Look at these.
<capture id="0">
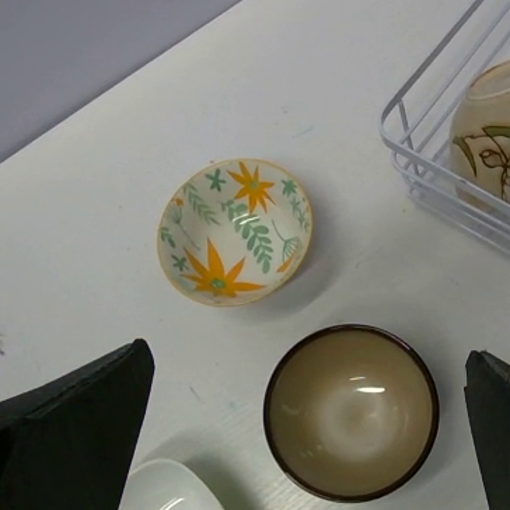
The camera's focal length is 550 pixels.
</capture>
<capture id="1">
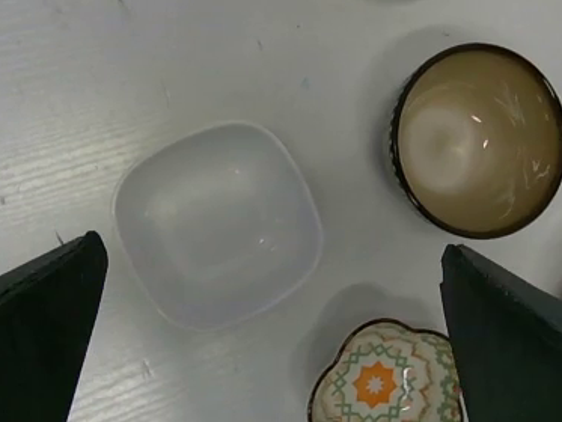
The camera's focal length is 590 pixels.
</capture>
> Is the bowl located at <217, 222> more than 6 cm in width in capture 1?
yep
